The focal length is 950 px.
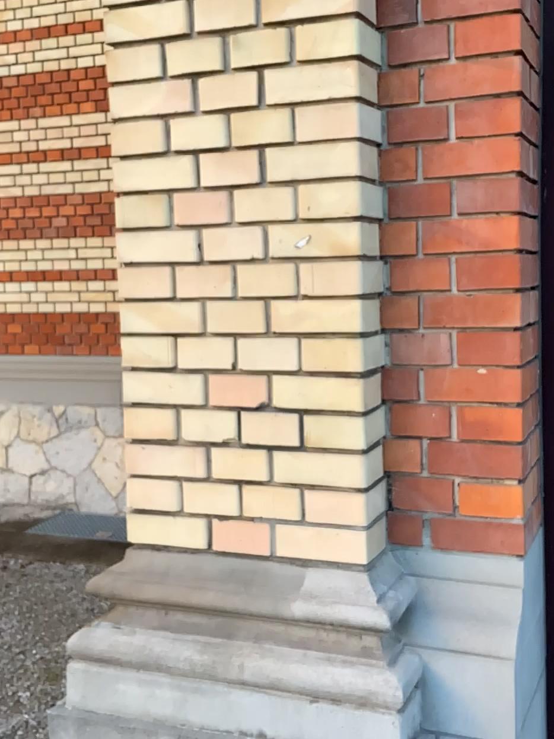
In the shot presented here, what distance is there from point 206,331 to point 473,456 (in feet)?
1.81

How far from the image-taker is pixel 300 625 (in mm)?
1745

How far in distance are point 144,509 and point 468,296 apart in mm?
760

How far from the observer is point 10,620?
14.5 feet

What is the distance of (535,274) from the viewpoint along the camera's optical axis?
1.71 m

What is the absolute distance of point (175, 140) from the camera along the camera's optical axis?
1.79m

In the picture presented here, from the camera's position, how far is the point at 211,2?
5.65 ft

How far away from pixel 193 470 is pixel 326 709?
0.50 meters

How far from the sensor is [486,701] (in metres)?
1.73

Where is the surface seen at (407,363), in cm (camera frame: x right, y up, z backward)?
(25, 1, -180)

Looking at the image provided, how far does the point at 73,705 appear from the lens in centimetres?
192

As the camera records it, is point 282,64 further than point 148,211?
No

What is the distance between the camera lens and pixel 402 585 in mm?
1722

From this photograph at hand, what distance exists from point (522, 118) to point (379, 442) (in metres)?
0.66

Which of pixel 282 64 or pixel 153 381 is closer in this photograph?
pixel 282 64

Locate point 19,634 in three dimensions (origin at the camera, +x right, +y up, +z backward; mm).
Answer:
(-1127, -1160, -4278)

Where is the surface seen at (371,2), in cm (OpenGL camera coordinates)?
(17, 68, -174)

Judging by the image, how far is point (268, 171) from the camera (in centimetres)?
171

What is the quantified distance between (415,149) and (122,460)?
32.9 inches

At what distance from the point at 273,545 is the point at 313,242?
57 centimetres
